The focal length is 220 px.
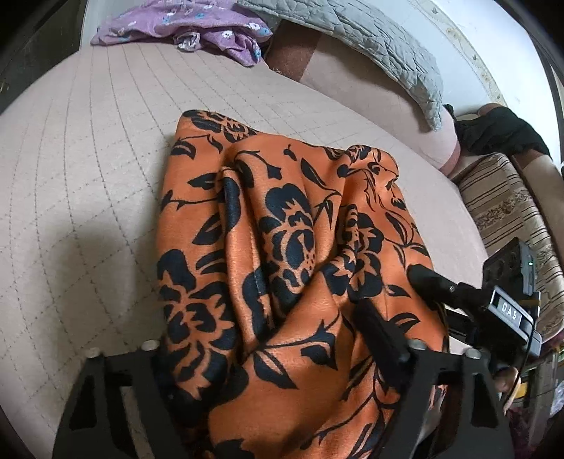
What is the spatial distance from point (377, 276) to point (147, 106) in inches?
10.57

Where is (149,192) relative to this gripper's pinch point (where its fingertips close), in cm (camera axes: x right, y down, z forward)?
(-9.4, -7.2, 0.4)

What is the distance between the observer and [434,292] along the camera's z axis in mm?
123

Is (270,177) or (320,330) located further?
(270,177)

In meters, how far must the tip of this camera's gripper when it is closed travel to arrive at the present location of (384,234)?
0.081

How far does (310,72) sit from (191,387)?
1.911ft

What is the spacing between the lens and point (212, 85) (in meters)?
0.235

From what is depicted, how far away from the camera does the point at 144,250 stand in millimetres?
117

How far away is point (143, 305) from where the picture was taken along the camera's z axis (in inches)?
4.06

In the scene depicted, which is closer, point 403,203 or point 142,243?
point 142,243

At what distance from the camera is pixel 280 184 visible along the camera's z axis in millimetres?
108

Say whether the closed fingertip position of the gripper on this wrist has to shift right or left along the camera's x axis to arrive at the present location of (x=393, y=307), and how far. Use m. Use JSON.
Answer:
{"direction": "right", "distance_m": 0.067}

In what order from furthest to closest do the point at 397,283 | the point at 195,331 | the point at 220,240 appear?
the point at 397,283
the point at 220,240
the point at 195,331

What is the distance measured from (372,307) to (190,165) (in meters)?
0.121

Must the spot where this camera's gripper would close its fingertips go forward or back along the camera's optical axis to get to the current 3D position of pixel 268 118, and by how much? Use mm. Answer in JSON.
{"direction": "forward", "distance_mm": 114}

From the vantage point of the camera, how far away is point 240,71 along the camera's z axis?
0.965 ft

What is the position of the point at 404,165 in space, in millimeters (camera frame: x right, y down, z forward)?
(281, -178, 409)

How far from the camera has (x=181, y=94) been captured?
0.657 ft

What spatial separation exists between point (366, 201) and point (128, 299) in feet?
0.549

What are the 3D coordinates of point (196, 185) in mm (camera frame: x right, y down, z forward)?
(-44, -31, 107)

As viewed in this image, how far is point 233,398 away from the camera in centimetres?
6.2

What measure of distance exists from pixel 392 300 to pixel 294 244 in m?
0.069

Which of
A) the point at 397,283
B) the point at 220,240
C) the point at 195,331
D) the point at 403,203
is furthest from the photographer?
the point at 403,203

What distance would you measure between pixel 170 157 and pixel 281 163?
0.220 feet

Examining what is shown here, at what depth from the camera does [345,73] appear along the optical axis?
15.54 inches

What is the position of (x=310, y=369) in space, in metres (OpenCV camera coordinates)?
(0.012, 0.051, 0.077)

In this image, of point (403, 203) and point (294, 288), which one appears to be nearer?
point (294, 288)
